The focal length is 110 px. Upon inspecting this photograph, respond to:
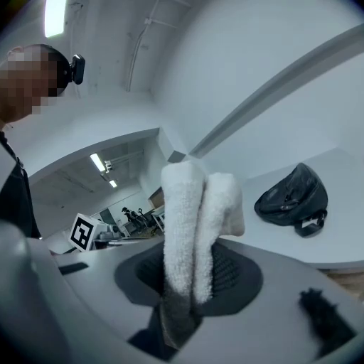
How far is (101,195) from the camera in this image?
17.162 feet

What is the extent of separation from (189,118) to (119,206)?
5.682 m

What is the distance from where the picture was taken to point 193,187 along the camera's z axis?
8.5cm

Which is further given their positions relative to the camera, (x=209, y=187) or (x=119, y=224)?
(x=119, y=224)

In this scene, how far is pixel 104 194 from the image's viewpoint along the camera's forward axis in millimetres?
5303

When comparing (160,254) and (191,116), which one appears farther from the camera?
(191,116)

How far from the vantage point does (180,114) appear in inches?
57.98

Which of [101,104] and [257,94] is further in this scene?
[101,104]

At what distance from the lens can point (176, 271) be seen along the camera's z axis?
67 mm

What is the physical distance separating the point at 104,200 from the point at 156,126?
5.566 m

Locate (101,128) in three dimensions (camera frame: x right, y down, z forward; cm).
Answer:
(-122.8, -80.1, 132.6)

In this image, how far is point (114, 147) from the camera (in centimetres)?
324.9

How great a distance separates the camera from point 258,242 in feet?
1.028

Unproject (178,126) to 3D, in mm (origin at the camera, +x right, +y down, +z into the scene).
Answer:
(-73, -895, 1632)

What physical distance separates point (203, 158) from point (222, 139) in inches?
18.85

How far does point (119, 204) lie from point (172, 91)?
5.656m

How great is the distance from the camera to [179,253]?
0.065 m
